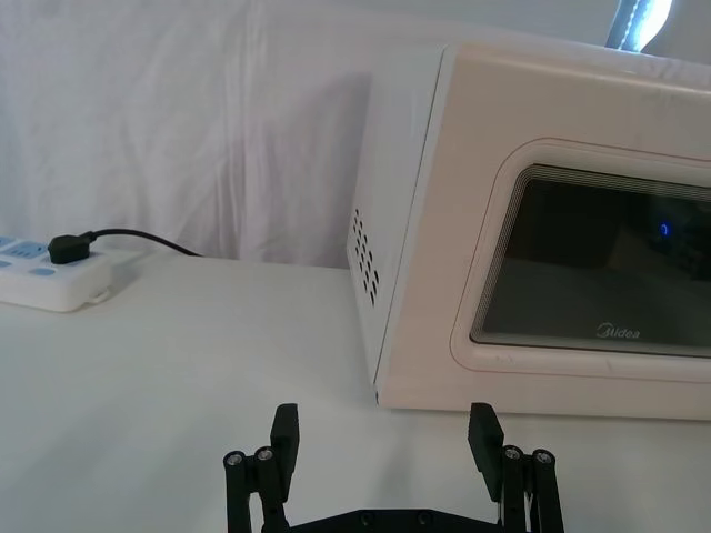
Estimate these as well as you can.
> What distance is the white power strip at 49,282 from the camera at, in centimeters? Digits only.
37.7
> Along the viewing direction, how far away is the spot at 624,243, in centimeters? Digits only.
28.1
> Estimate the distance between the camera and the spot at 673,315. Answer in centimeters. Digits only.
31.4
> Which is the far one, the spot at 297,224 or the spot at 521,158?
spot at 297,224
